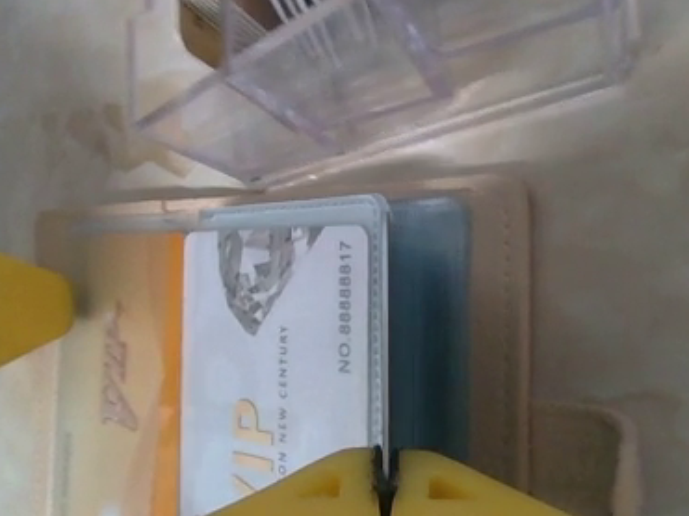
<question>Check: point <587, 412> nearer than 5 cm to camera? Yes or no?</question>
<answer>no</answer>
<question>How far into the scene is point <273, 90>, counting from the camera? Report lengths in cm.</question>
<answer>The camera is 12.1 cm from point <273, 90>.</answer>
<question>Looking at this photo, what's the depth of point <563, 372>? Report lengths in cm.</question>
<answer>Close to 12.9 cm.</answer>
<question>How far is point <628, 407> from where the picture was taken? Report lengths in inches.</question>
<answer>4.8 in or so.</answer>
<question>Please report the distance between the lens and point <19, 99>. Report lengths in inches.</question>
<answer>Its depth is about 10.2 in.</answer>
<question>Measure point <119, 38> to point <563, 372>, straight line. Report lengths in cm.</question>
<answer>Roughly 16.6 cm in a straight line.</answer>
